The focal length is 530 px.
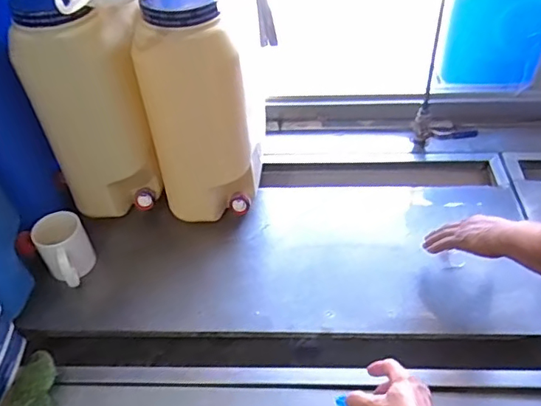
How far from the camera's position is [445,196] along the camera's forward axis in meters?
1.112

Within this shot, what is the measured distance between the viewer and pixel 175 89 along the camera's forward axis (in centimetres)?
81.1

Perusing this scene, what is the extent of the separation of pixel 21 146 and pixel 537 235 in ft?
2.757

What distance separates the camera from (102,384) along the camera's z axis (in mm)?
812

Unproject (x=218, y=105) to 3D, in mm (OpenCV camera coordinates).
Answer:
(-82, -155, 832)

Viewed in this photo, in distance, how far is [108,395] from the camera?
2.641ft

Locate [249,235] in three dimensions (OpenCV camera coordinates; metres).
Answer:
(-0.041, 0.063, 1.047)

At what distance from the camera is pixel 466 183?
3.758ft

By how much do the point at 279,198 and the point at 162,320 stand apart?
34.4 cm

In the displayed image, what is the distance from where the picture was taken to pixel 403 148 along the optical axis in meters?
1.204

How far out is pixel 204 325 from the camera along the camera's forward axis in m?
0.892

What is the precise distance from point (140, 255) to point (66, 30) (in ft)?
1.438

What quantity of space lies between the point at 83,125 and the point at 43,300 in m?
0.314

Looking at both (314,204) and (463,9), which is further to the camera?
(463,9)

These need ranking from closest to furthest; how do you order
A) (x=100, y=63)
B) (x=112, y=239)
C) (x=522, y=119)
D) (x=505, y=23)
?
1. (x=100, y=63)
2. (x=112, y=239)
3. (x=505, y=23)
4. (x=522, y=119)

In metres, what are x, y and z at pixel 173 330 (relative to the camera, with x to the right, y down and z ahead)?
(-0.161, 0.212, 0.892)

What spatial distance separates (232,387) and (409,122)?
727mm

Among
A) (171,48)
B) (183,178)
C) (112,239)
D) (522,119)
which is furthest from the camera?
(522,119)

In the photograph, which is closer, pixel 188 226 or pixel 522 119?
pixel 188 226

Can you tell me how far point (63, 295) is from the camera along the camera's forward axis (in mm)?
954

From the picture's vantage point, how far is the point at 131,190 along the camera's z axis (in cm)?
105.6

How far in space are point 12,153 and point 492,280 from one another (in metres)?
0.873
